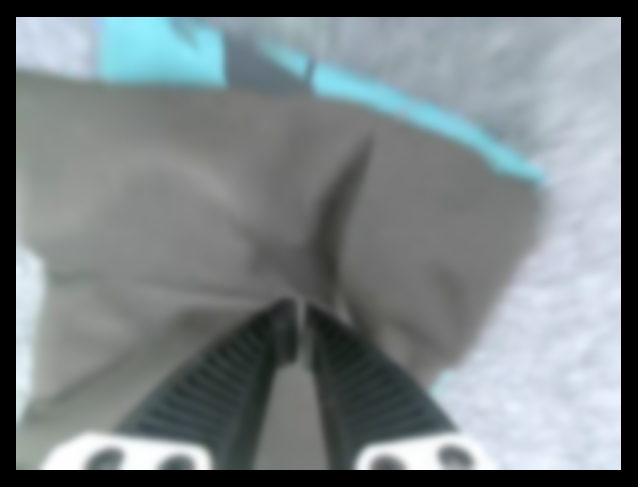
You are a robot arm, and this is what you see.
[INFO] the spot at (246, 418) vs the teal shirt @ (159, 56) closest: the spot at (246, 418)
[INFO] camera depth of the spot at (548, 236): 16.6 centimeters
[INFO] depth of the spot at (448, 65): 14.3 centimeters
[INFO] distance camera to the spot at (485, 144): 15.1 centimeters
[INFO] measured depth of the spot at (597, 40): 13.9 centimeters
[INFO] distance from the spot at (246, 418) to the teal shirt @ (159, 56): 10.8 centimeters
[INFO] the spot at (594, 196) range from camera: 16.0 centimeters
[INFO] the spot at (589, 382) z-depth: 19.4 centimeters
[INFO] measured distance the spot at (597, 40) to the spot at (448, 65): 4.8 centimeters
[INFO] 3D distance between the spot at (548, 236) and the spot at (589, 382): 7.9 centimeters
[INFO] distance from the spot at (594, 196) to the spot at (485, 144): 4.8 centimeters
